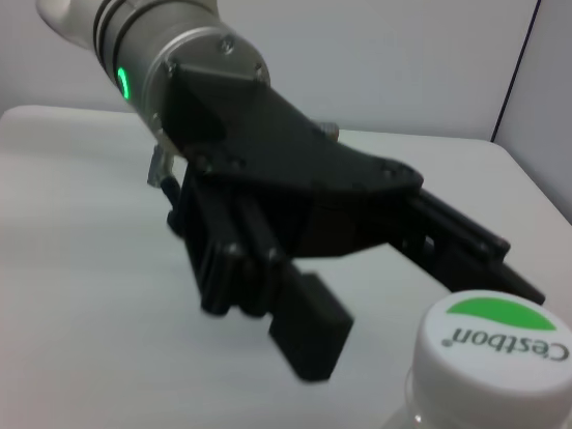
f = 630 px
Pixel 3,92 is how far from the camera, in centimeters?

Roughly 71 centimeters

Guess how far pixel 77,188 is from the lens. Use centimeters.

Roughly 55 centimeters

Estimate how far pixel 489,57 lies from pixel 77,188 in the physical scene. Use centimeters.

Roughly 50 centimeters

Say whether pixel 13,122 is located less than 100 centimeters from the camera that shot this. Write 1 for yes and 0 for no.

1

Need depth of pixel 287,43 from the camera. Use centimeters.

Roughly 71 centimeters

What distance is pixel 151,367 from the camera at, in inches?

Roughly 15 inches

